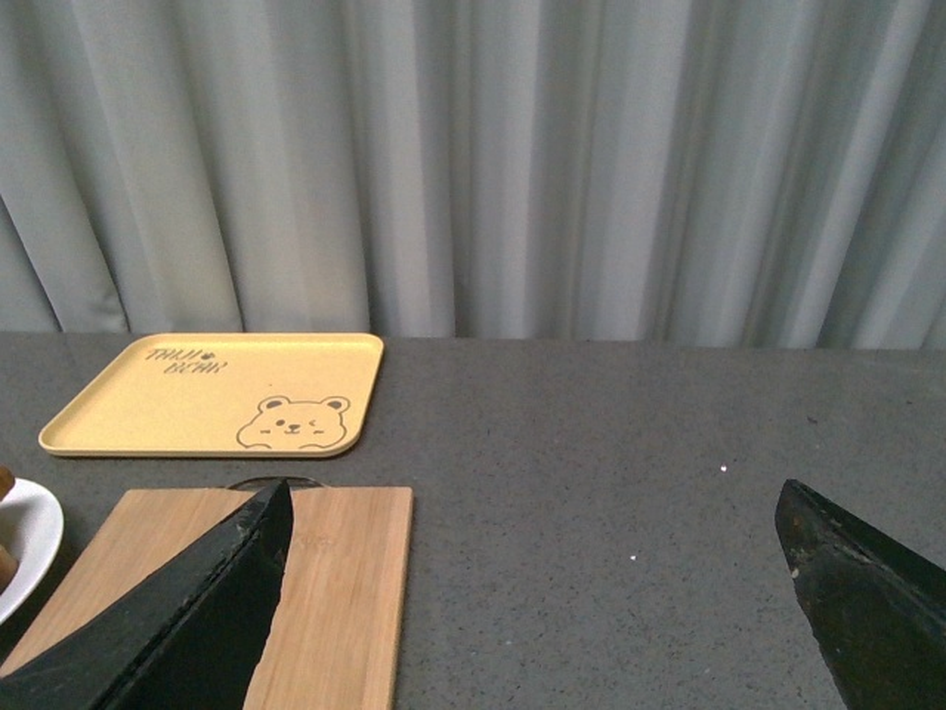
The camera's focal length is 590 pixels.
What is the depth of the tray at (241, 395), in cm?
62.8
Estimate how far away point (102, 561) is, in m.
0.43
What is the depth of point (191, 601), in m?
0.07
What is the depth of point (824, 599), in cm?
8.7
